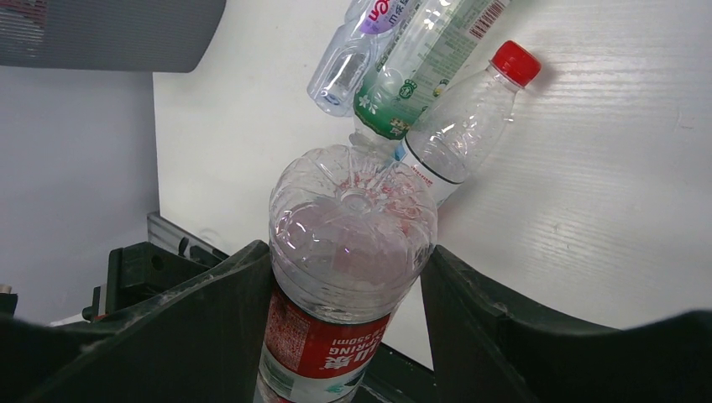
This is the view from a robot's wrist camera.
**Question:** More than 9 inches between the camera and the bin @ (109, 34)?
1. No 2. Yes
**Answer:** 2. Yes

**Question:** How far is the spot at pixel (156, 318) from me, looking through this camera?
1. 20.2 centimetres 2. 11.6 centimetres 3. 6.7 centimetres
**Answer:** 3. 6.7 centimetres

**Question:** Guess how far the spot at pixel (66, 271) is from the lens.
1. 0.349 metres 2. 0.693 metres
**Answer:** 2. 0.693 metres

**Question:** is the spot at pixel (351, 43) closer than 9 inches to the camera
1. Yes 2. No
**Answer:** 2. No

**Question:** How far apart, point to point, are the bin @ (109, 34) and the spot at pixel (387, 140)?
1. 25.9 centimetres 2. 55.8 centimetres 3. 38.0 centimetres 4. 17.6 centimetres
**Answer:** 3. 38.0 centimetres

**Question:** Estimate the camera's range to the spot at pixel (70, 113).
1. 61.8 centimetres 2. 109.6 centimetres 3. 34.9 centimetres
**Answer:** 1. 61.8 centimetres

